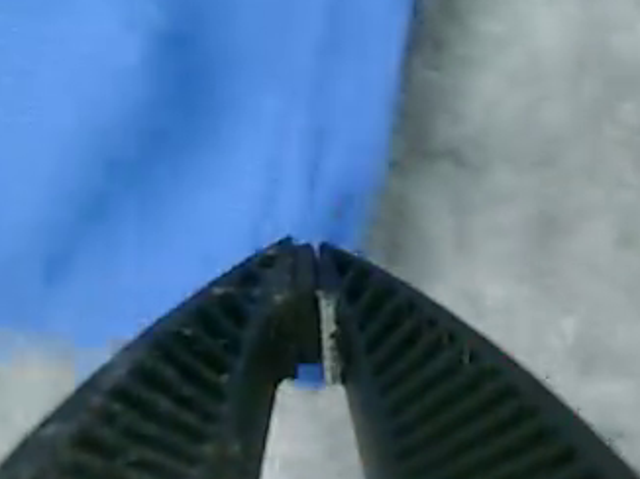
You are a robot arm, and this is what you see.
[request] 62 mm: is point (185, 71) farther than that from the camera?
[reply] Yes.
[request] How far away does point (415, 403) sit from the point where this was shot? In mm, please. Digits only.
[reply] 102
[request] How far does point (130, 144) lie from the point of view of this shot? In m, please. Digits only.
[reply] 0.152
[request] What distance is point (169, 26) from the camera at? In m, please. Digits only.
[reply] 0.149
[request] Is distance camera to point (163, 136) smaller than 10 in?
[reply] Yes.
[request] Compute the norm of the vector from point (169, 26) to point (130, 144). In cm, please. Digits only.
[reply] 2.1
